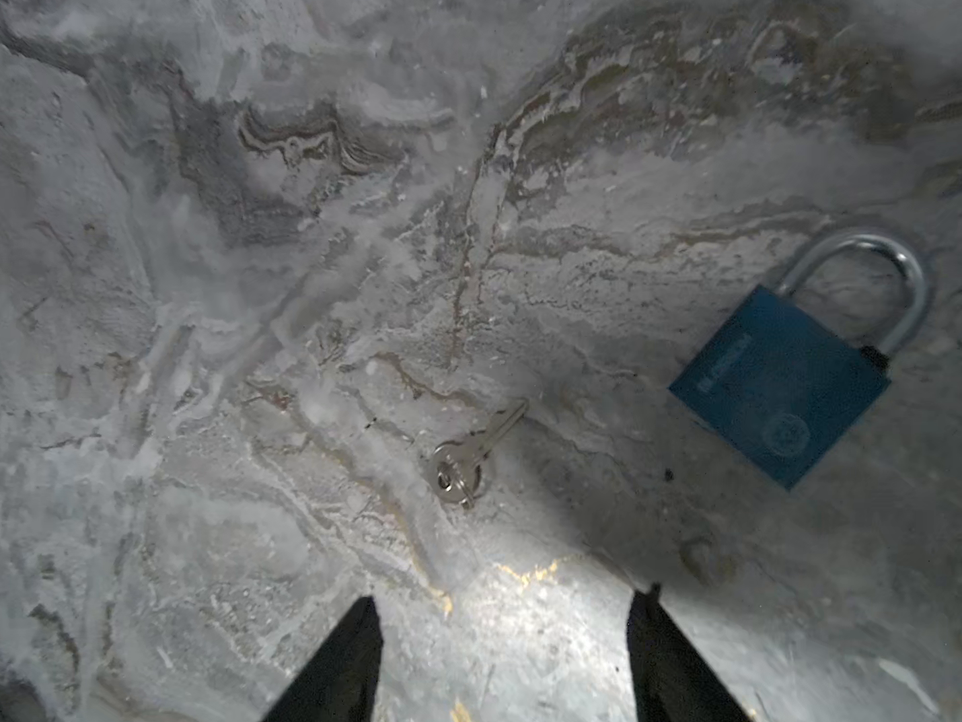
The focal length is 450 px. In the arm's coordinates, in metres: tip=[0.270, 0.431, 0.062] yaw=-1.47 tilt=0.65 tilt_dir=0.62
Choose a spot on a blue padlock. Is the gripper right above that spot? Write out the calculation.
Blue padlock: pixel (775, 383)
Spot straight below the gripper: (556, 550)
Gap right in the picture ~ 0.060 m
Gap up in the picture ~ 0.047 m
Picture right, in the arm's axes = (cos(yaw), sin(yaw)) = (cos(-1.47), sin(-1.47)) = (0.101, -0.995)
Picture up, in the arm's axes = (-sin(yaw), cos(yaw)) = (0.995, 0.101)
Move = gap right * picture right + gap up * picture up = 0.060 * (0.101, -0.995) + 0.047 * (0.995, 0.101) = (0.053, -0.055) m
Target = tip + move = (0.270, 0.431) + (0.053, -0.055) = (0.323, 0.376) m
Length of the move = sqrt(0.053**2 + (-0.055)**2) = 0.076 m
Lined up (within 0.02 m)? 0.076 >= 0.02, so no
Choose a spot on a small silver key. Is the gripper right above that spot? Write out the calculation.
Small silver key: pixel (457, 458)
Spot straight below the gripper: (556, 550)
Gap right in the picture ~ -0.035 m
Gap up in the picture ~ 0.026 m
Picture right, in the arm's axes = (cos(yaw), sin(yaw)) = (cos(-1.47), sin(-1.47)) = (0.101, -0.995)
Picture up, in the arm's axes = (-sin(yaw), cos(yaw)) = (0.995, 0.101)
Move = gap right * picture right + gap up * picture up = -0.035 * (0.101, -0.995) + 0.026 * (0.995, 0.101) = (0.022, 0.037) m
Target = tip + move = (0.270, 0.431) + (0.022, 0.037) = (0.292, 0.468) m
Length of the move = sqrt(0.022**2 + 0.037**2) = 0.043 m
Lined up (within 0.02 m)? 0.043 >= 0.02, so no
